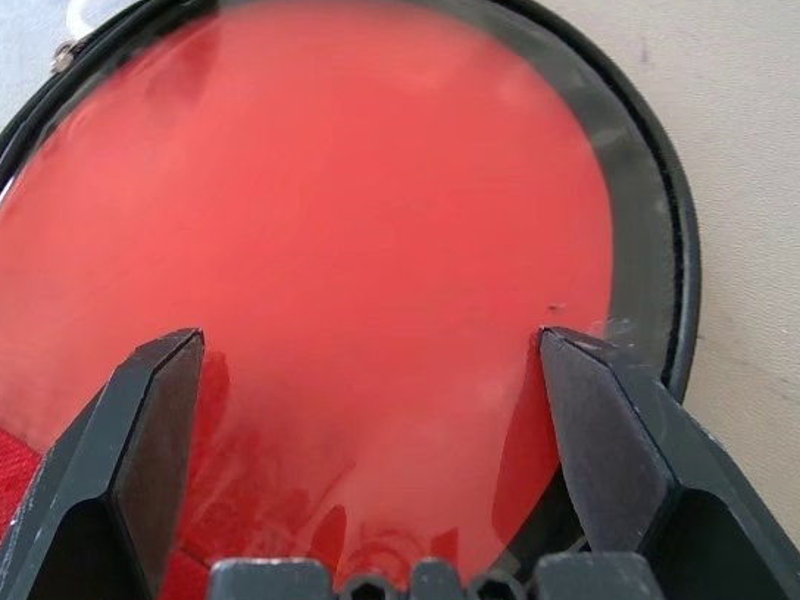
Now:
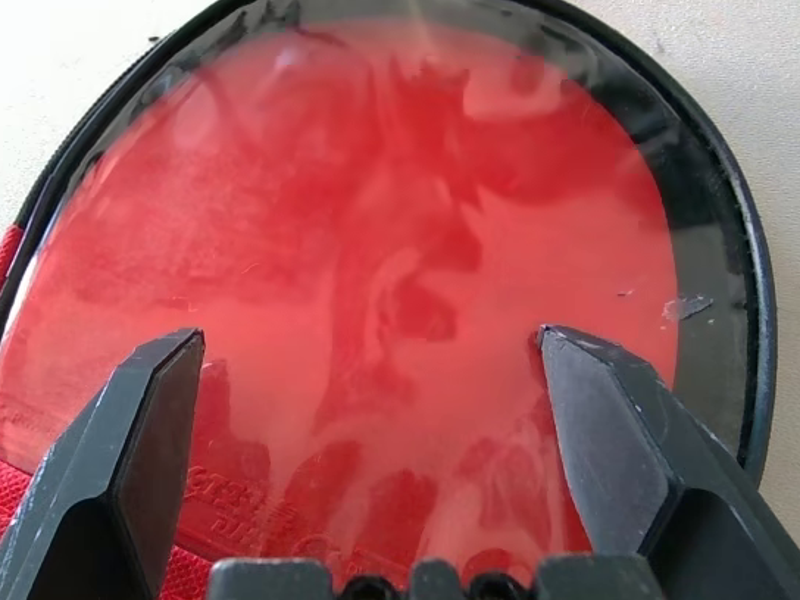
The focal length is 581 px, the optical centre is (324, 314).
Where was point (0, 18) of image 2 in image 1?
out of view
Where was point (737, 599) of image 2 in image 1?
on the gripper
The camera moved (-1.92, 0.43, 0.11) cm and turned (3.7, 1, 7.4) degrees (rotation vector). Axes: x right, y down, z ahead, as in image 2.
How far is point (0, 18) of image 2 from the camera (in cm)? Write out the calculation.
In image 1: out of view, so can't triangulate
Estimated depth ~ 21.9 cm
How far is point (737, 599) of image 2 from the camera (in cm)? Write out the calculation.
In image 1: it moves with the camera, so can't triangulate
Estimated depth ~ 6.9 cm
